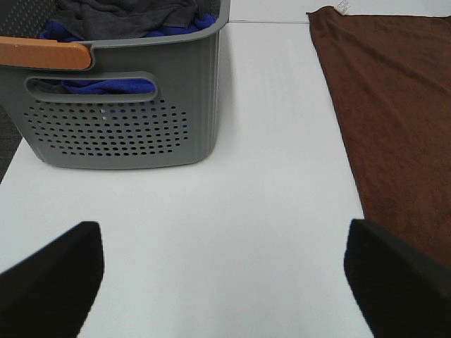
### How far should I advance the hand so its fingertips are level with the grey basket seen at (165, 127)?
(a) 3.8 cm
(b) 27.1 cm
(c) 7.4 cm
(d) 14.1 cm
b

### With a tolerance of 4 cm, is the gripper pointed at the grey basket?
(a) Yes
(b) No
b

